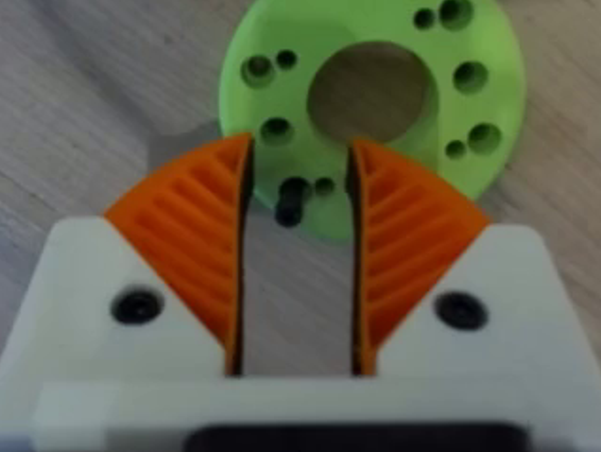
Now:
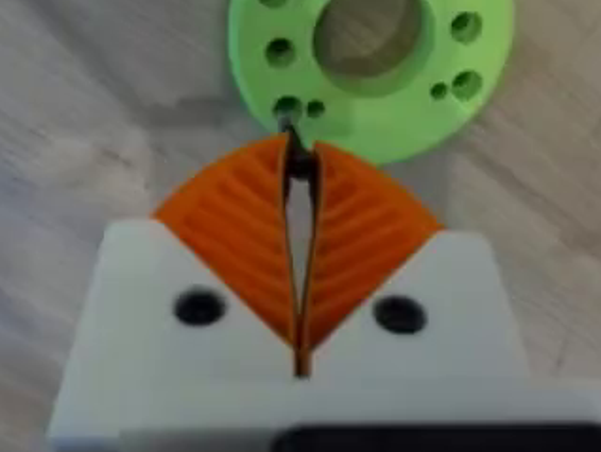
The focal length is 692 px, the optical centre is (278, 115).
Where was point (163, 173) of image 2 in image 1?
hidden
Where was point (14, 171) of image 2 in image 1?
[12, 237]
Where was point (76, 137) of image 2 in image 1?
[78, 203]
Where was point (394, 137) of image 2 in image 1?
hidden
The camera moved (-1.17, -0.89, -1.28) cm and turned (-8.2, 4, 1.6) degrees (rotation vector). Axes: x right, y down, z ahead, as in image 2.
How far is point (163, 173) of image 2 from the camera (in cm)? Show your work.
In image 1: hidden, so can't triangulate
Depth: about 24.4 cm
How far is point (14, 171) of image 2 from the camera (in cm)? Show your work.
In image 1: (12, 237)
Lens distortion: small
With the camera's turn undone = (12, 237) rotated by (8.2, -4, -1.6) degrees = (-38, 147)
Parallax in x = -38 - 14 = -52 px
Pixels from centre = -38 - 278 = -316 px
Depth = (focal length * move right - pixels from centre * move ahead) / parallax = (692 * (-1.17) - (-316) * (-1.28)) / (-52) = (-809.64 - 404.48) / (-52) = -1214.12 / (-52) = 23.3 cm
